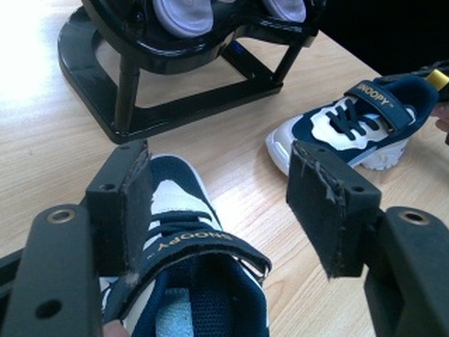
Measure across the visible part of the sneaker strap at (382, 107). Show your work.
True size ≈ 7.2 cm
Opposite edges: (357, 84), (405, 127)
Size in pixels = √((405 - 357)² + (127 - 84)²) = 64 px
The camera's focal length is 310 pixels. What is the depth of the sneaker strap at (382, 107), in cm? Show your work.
Distance = focal length · true size / size in pixels = 310 · 7.2 / 64 = 34.9 cm
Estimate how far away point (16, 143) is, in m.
0.261
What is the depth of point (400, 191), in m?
0.380
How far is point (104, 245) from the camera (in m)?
0.081
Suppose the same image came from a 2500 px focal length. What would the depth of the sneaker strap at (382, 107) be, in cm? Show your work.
Distance = focal length · true size / size in pixels = 2500 · 7.2 / 64 = 281.2 cm
